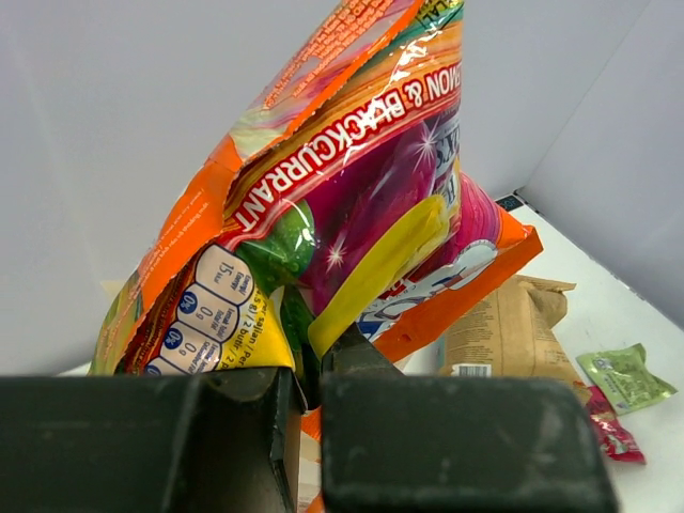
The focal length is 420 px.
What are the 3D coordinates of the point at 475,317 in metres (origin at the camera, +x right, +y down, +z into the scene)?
(0.174, 0.071, 0.517)

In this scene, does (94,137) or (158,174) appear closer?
(94,137)

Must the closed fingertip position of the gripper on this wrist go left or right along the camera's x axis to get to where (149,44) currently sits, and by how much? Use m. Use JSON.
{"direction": "left", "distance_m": 0.123}

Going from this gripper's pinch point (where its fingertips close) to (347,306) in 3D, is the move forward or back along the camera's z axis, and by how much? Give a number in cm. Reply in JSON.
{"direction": "back", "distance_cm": 5.7}

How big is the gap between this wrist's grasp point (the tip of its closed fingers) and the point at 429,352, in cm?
45.7

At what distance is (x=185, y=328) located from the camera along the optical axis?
0.082m

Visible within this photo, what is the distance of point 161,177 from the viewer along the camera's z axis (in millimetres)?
374

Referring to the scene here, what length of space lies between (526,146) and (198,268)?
0.803m

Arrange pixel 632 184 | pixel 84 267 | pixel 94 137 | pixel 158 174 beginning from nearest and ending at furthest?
pixel 94 137 < pixel 158 174 < pixel 84 267 < pixel 632 184

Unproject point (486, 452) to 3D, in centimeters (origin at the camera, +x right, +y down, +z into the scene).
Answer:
(1.1, 1.4, 3.1)

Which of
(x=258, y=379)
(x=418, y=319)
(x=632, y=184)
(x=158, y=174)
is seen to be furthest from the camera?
(x=632, y=184)

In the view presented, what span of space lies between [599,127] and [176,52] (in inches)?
29.10

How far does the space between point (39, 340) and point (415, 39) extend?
1.603 ft

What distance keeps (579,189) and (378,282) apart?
2.832 feet

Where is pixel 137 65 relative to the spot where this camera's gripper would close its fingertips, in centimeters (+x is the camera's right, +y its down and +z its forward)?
(-13.4, -15.5, 14.5)

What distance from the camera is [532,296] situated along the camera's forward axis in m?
0.520

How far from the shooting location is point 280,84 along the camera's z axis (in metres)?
0.093

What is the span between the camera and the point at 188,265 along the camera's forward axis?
3.15 inches

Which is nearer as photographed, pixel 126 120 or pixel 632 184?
pixel 126 120

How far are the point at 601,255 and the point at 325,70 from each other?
87.5 centimetres

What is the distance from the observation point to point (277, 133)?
0.082 metres

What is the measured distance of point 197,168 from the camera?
1.273 feet

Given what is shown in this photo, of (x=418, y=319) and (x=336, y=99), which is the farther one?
(x=418, y=319)

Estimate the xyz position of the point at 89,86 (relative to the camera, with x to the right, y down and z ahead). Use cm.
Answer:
(-16.9, -12.0, 28.6)

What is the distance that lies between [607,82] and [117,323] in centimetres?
86.3

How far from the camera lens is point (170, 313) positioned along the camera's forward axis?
82mm

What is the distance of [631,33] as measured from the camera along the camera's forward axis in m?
0.661
